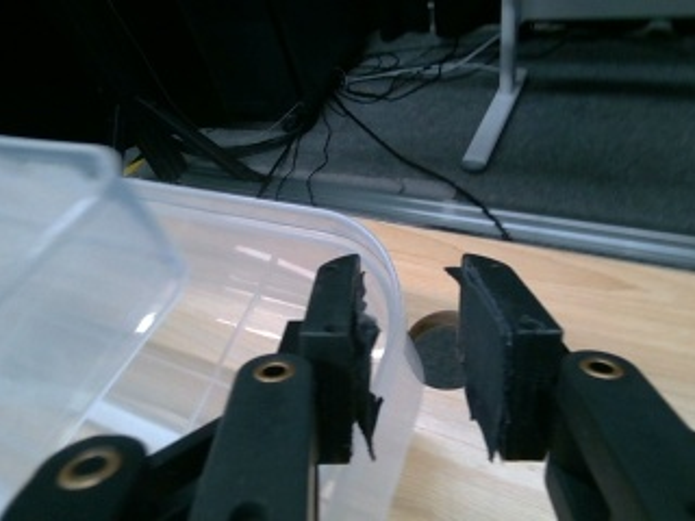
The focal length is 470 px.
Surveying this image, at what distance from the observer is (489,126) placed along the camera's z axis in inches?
54.18

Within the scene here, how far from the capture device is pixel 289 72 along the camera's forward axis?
57.34 inches

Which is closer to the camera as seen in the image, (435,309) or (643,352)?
(643,352)

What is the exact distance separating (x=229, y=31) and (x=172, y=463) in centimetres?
152.5

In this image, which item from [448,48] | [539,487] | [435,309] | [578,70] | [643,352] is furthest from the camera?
[448,48]

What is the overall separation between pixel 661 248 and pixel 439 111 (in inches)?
31.85

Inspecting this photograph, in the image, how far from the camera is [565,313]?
10.14 inches

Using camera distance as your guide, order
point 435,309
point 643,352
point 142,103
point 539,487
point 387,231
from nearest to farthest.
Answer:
point 539,487, point 643,352, point 435,309, point 387,231, point 142,103

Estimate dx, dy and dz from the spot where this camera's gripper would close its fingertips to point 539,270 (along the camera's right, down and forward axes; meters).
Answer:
(0.102, -0.001, 0.168)

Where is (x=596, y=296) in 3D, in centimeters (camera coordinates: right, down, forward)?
(14.2, 2.0, 26.1)

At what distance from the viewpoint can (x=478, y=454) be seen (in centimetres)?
22.0

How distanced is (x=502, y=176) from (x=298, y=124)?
2.333 ft

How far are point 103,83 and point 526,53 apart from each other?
1369 mm

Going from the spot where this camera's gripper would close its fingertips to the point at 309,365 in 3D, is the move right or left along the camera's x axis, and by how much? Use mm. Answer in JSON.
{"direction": "left", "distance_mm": 20}

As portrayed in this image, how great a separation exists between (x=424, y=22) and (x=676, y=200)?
1231 millimetres

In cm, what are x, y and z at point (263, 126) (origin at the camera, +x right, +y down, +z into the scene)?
(-28.6, -46.1, 164.6)

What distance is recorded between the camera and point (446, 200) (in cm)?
127.6

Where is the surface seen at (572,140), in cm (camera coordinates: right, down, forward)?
(64.2, -34.4, 130.9)

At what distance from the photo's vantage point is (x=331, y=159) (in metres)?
1.516

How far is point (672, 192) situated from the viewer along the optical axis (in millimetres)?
1110

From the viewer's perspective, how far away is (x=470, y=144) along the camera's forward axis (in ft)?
4.602

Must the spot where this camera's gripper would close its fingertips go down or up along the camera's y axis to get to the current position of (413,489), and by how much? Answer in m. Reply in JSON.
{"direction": "down", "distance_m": 0.100}

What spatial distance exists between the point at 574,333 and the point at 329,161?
52.15 inches

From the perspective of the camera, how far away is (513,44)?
1.358m

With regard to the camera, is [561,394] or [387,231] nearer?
[561,394]

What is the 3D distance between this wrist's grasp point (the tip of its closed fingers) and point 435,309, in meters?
0.173

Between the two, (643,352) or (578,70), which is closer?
(643,352)
